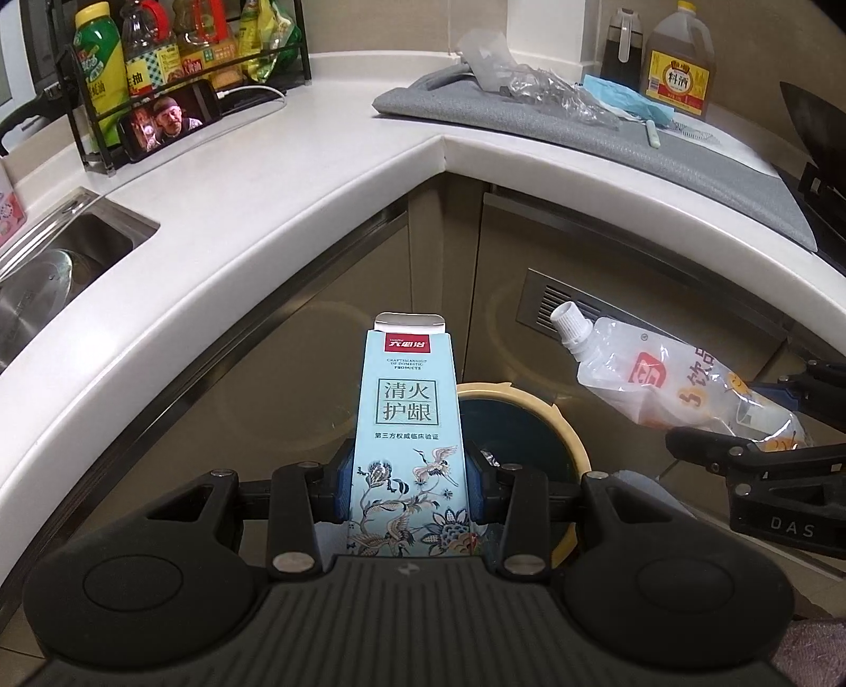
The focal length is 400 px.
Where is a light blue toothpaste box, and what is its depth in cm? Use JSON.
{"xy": [410, 418], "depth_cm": 14.2}
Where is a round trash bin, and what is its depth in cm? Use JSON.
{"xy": [534, 423], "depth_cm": 53.1}
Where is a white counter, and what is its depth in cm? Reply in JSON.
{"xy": [296, 180], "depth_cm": 28.5}
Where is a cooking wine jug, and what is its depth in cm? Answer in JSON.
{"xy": [680, 74], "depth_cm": 44.2}
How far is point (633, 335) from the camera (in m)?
0.19
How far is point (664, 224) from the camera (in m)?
0.27
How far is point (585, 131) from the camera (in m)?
0.31
